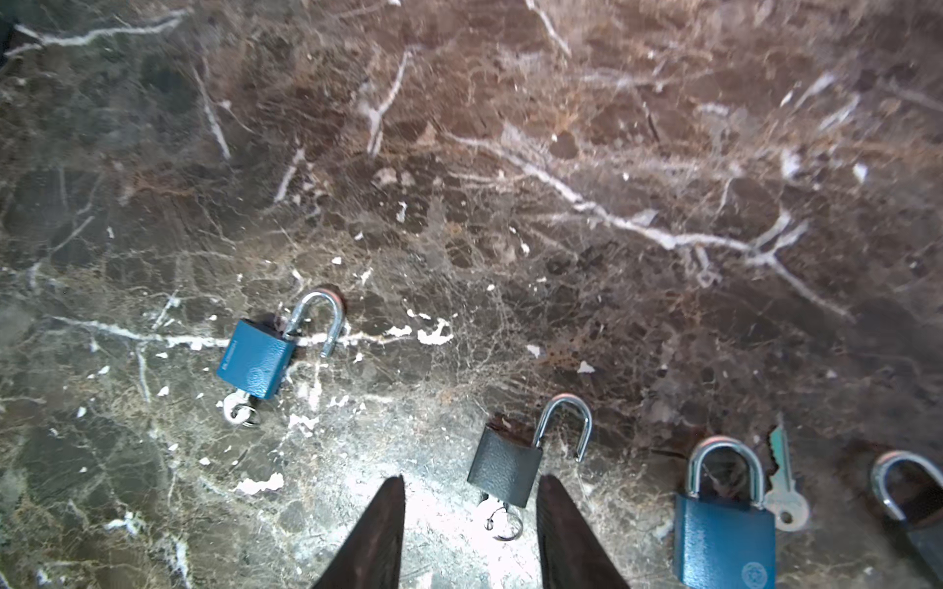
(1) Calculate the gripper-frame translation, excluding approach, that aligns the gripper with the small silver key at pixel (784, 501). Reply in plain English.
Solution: To center the small silver key at pixel (784, 501) on the tool axis, the gripper moves 14.8 cm right and 5.6 cm down.
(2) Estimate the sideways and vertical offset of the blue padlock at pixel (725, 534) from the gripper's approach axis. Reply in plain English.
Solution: Aligning the claw with the blue padlock at pixel (725, 534) in the tool frame takes 11.4 cm right and 6.1 cm down.
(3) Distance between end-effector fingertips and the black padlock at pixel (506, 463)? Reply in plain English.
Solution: The distance from the fingertips to the black padlock at pixel (506, 463) is 7.8 cm.
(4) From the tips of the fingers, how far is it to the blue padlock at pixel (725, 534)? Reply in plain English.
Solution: The gap between the jaw tips and the blue padlock at pixel (725, 534) is about 13.1 cm.
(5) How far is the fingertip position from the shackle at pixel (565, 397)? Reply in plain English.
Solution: The shackle at pixel (565, 397) sits 9.2 cm from the gripper's fingertips.
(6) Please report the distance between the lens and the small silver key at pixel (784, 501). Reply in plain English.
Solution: In camera coordinates, the small silver key at pixel (784, 501) has a depth of 15.2 cm.
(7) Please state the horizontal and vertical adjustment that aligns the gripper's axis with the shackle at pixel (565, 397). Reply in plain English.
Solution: To line the gripper up with the shackle at pixel (565, 397) in its own frame, it should move 5.2 cm right and 2.9 cm down.
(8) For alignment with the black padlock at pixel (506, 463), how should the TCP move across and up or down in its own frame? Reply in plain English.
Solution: The in-plane displacement from the gripper axis to the black padlock at pixel (506, 463) amounts to 2.1 cm right and 5.3 cm down.
